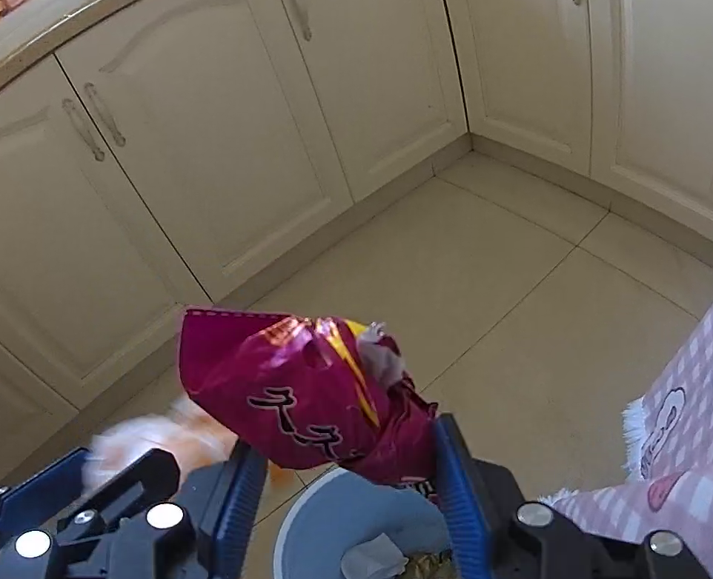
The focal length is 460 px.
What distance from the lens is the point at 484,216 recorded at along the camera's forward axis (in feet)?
3.663

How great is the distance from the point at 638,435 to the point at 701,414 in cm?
14.2

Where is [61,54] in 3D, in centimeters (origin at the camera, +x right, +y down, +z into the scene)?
(-48.4, -40.1, 57.0)

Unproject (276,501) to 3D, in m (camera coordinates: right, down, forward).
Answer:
(-0.142, 0.379, 0.748)

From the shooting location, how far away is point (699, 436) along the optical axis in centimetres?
20.2

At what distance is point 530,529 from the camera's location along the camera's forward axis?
69mm

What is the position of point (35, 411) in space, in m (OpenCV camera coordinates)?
(-0.739, 0.271, 0.833)

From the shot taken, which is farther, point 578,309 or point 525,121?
point 525,121

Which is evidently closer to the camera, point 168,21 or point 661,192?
point 168,21

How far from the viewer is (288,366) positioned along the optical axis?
0.096 metres

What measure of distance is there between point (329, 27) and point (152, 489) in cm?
95.1

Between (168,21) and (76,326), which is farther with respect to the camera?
(76,326)

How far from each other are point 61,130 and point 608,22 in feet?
3.372

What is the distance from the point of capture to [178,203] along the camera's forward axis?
0.856 m

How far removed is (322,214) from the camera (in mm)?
1100

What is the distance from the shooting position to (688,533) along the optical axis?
0.322ft

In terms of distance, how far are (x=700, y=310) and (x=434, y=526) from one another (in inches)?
27.82

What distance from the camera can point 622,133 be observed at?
83.7 cm

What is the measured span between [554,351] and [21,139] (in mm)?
1043

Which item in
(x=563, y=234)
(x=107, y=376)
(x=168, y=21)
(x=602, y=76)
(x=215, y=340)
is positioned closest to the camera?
(x=215, y=340)

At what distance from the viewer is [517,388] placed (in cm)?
78.5

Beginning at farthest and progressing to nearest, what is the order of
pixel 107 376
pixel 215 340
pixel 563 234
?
pixel 563 234
pixel 107 376
pixel 215 340

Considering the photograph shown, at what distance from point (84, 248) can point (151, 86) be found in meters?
0.332
